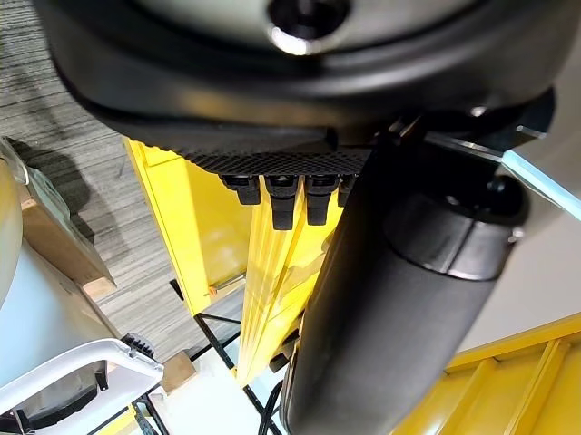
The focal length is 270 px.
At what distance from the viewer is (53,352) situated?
0.350 m

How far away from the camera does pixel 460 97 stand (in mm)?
47

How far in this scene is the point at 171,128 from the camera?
0.054 meters

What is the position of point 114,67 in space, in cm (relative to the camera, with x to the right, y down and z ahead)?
(-3.1, -2.7, 4.5)

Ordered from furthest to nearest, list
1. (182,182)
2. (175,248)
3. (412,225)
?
(175,248) → (182,182) → (412,225)

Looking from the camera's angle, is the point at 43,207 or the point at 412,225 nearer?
the point at 412,225

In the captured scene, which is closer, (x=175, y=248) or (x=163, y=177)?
(x=163, y=177)

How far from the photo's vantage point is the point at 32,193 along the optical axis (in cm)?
49.3

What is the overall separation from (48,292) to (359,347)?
1.693ft

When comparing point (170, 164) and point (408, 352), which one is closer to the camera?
point (408, 352)

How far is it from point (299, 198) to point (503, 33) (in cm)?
15.4

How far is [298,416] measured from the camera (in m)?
0.115

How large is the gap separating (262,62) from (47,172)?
2.773ft

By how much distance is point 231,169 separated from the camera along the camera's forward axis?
0.092 meters

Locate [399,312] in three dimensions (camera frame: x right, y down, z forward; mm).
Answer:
(24, 21, 68)

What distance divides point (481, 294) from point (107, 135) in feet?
2.755

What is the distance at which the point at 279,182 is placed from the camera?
13.6cm

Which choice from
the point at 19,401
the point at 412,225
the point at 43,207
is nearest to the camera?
the point at 412,225

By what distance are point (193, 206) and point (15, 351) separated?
45.9 cm

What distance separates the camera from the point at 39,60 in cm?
49.5

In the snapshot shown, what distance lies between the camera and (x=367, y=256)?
0.215 feet

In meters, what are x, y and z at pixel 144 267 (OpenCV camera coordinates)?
(-0.650, 0.159, 1.122)
